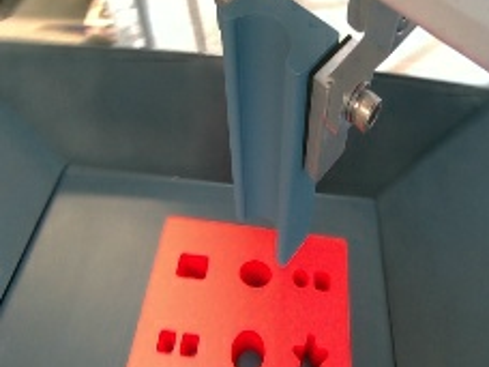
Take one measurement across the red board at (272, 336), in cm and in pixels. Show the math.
True span: about 22.7 cm
Edge pixels: (136, 336), (348, 336)
Apparent span = 348 - 136 = 212 px
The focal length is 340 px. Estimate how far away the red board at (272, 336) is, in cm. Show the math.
Depth = focal length * true span / apparent span = 340 * 22.7 / 212 = 36.4 cm
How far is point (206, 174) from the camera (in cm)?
51.2
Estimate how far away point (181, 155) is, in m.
0.496
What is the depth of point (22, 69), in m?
0.433
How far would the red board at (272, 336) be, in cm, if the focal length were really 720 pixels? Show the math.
Depth = focal length * true span / apparent span = 720 * 22.7 / 212 = 77.1 cm
